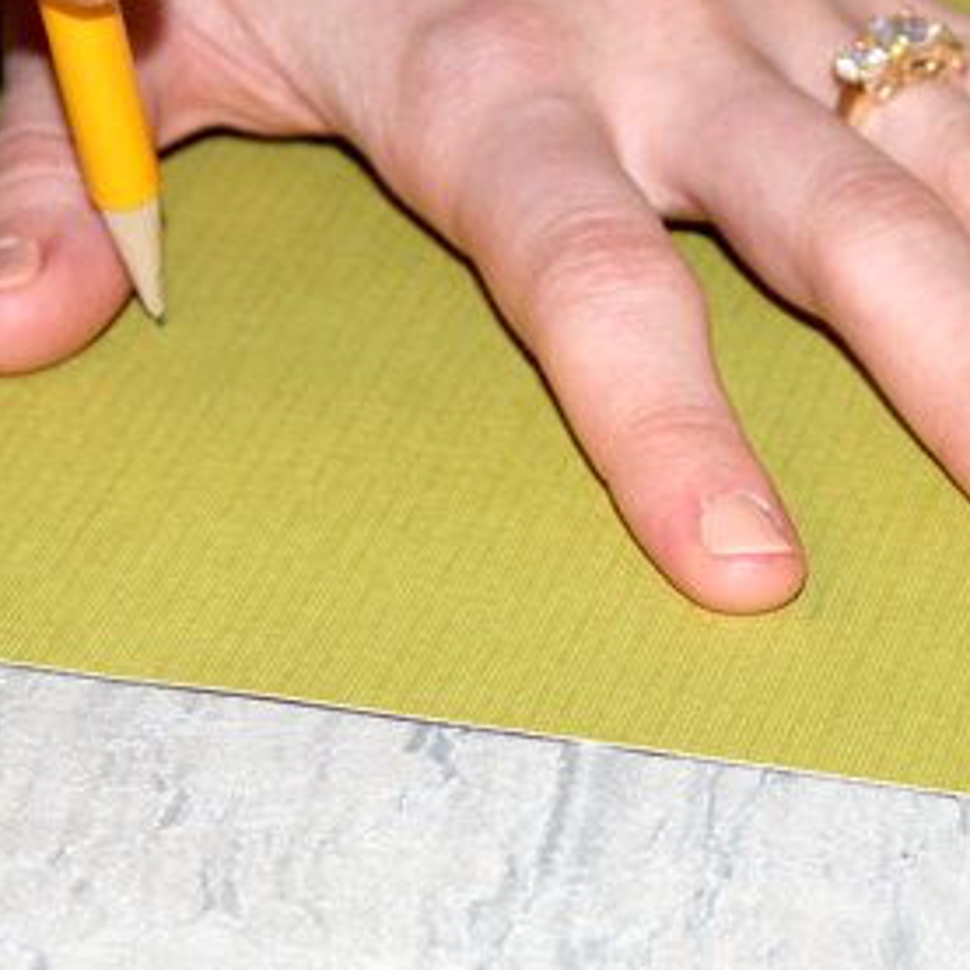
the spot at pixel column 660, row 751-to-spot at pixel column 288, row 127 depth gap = 0.11 metres
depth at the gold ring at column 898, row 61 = 0.53 metres
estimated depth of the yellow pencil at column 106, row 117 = 0.48 metres
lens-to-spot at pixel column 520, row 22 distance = 0.52 metres
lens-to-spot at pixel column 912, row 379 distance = 0.48 metres
